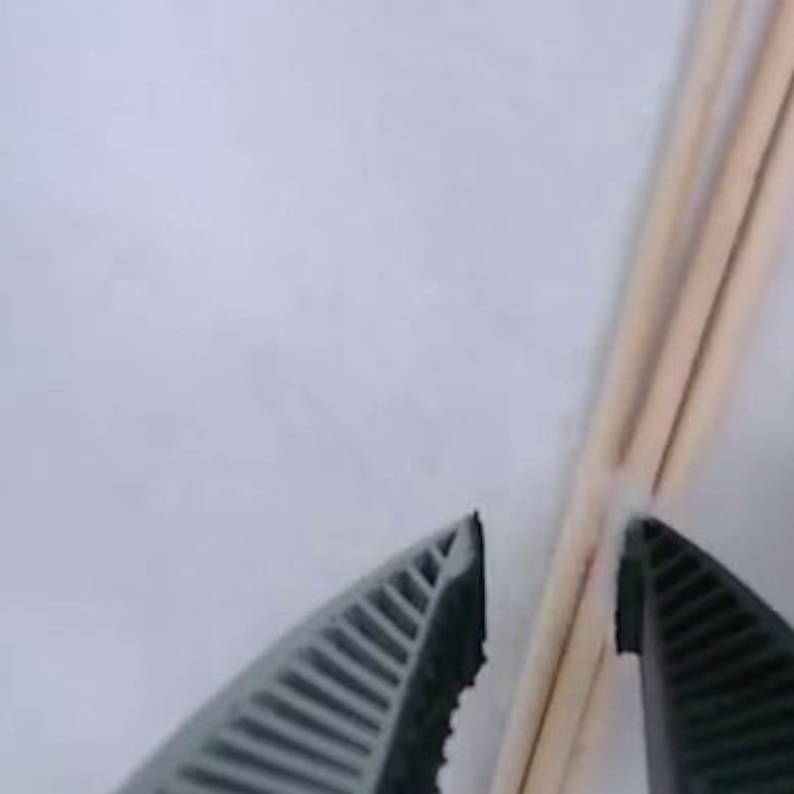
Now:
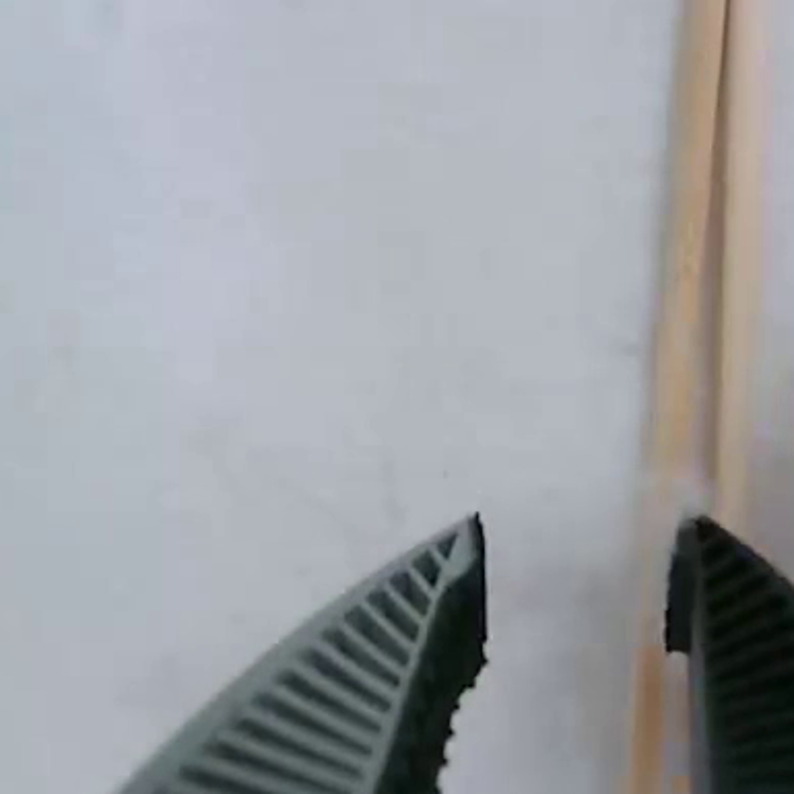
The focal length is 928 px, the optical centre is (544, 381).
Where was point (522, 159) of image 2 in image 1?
[598, 141]
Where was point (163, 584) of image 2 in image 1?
[167, 483]
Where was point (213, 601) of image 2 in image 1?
[213, 507]
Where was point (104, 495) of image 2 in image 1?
[123, 385]
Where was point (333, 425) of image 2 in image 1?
[365, 359]
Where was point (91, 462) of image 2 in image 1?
[117, 351]
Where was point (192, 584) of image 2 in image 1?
[196, 488]
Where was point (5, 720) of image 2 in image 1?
out of view
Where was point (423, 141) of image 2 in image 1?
[507, 104]
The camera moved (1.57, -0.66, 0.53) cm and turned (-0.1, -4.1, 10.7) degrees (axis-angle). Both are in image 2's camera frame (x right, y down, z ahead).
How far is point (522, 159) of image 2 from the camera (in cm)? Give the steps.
Same point in image 1: (598, 141)
Lens distortion: small
With the camera's turn undone = (598, 141) rotated by (0.1, 4.1, -10.7) degrees = (619, 126)
Shift in x = 619 - 522 = 97 px
Pixels from centre = 619 - 544 = 75 px
Depth = (focal length × move right - pixels from centre × move ahead) / shift = (928 × 1.57 - 75 × 0.53) / 97 = (1456.96 - 39.75) / 97 = 1417.21 / 97 = 14.6 cm
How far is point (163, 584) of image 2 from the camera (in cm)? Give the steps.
Same point in image 1: (167, 483)
Lens distortion: small
With the camera's turn undone = (167, 483) rotated by (0.1, 4.1, -10.7) degrees = (266, 539)
Shift in x = 266 - 163 = 103 px
Pixels from centre = 266 - 544 = -278 px
Depth = (focal length × move right - pixels from centre × move ahead) / shift = (928 × 1.57 - (-278) × 0.53) / 103 = (1456.96 - (-147.34)) / 103 = 1604.3 / 103 = 15.6 cm
